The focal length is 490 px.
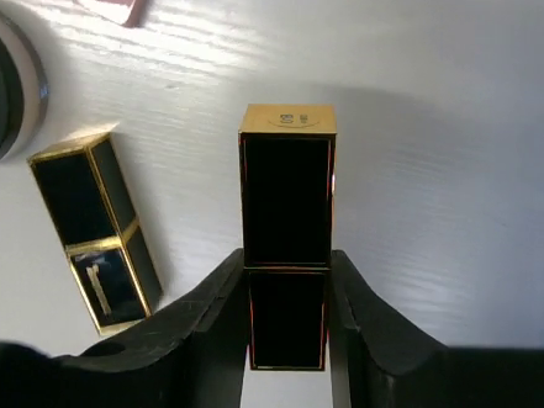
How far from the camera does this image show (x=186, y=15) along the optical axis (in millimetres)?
174

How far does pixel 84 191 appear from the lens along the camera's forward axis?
17.7 centimetres

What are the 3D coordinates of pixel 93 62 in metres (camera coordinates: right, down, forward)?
(-0.065, -0.052, 0.181)

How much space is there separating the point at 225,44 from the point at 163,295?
10.8cm

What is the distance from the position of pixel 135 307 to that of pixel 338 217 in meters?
0.088

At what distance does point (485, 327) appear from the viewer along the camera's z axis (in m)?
0.216

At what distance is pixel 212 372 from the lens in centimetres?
8.8

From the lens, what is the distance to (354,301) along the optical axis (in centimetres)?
10.0

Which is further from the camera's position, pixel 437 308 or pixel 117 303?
pixel 437 308

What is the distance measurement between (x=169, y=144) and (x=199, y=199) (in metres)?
0.025

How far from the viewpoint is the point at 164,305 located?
0.215 m

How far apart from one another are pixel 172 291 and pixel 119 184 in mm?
53

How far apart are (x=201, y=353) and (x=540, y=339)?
0.199m

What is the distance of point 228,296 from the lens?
0.348 ft

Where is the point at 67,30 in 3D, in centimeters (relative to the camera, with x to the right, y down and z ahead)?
(-7.3, -6.2, 17.7)

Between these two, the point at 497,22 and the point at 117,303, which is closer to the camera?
the point at 497,22

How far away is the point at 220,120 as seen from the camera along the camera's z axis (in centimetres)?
18.7

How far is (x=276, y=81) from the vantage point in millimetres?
182

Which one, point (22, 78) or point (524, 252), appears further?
point (524, 252)

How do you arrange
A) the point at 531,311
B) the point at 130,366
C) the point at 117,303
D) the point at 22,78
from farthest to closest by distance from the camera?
the point at 531,311 → the point at 117,303 → the point at 22,78 → the point at 130,366

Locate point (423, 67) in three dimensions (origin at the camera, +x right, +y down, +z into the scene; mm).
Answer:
(57, -52, 178)

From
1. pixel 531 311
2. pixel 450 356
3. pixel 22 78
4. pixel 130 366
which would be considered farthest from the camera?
pixel 531 311

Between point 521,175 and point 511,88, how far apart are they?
3.7cm
